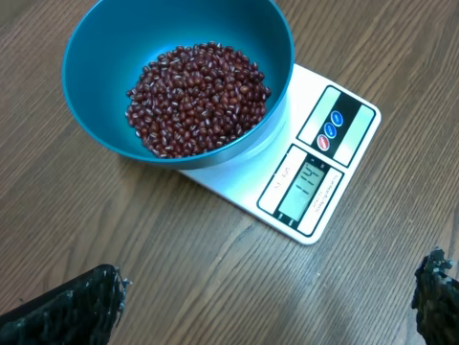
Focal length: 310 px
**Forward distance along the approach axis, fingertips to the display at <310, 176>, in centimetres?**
It's 18.0 centimetres.

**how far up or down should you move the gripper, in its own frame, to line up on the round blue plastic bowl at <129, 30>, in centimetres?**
You'd move 6.6 centimetres up.

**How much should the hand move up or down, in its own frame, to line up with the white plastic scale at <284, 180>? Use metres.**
Move 0.055 metres down.

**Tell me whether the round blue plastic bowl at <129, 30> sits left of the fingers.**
yes

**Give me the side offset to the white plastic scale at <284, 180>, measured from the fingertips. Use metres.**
0.011 metres to the right, more or less.

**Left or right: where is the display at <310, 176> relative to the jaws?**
Right.

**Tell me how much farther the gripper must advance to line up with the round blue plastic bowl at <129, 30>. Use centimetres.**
Approx. 22.1 centimetres.

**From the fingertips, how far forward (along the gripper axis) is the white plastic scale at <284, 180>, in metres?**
Approx. 0.176 metres.

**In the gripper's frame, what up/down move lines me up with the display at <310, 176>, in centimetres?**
Move 5.4 centimetres down.

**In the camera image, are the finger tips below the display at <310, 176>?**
Yes.

